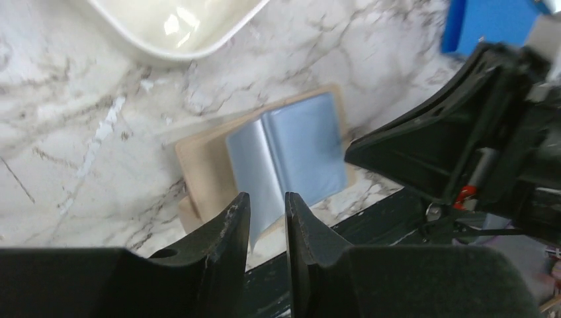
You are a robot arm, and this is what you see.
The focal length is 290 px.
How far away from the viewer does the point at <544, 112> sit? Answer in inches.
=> 5.8 inches
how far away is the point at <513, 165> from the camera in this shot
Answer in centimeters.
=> 16.4 centimeters
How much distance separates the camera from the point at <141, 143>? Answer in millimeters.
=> 202 millimeters
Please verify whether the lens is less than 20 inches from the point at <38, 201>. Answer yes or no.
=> Yes
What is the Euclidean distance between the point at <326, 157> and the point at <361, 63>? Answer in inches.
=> 3.9 inches
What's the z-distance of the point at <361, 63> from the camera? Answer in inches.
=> 11.0 inches
